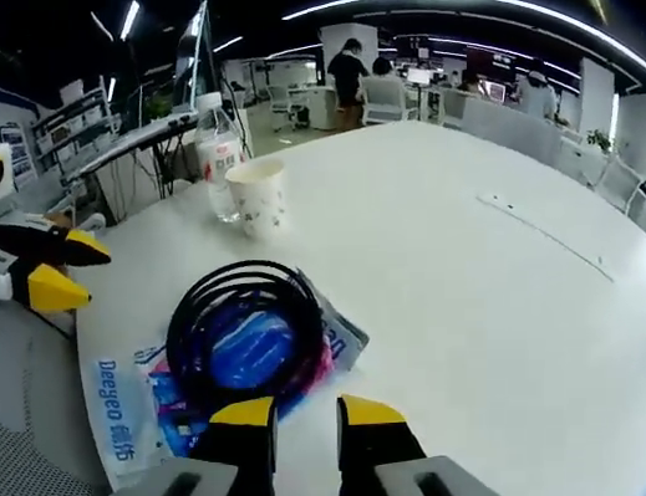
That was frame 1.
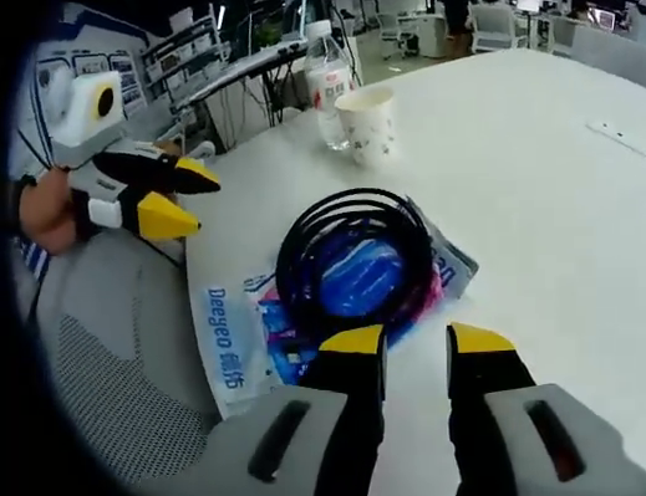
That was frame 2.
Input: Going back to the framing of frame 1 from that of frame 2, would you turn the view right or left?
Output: right
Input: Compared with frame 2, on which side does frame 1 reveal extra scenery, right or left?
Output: right
